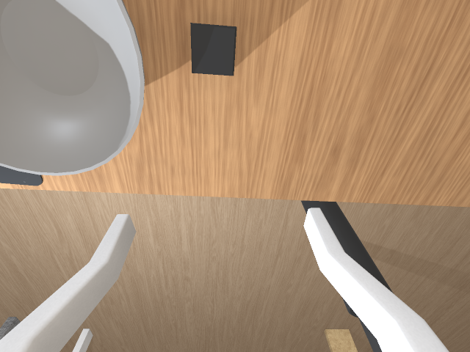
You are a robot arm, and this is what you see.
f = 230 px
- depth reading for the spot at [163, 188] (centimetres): 29.8
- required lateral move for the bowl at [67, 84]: left
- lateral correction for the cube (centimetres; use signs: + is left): 0.4
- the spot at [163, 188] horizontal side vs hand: left
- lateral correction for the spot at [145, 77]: left
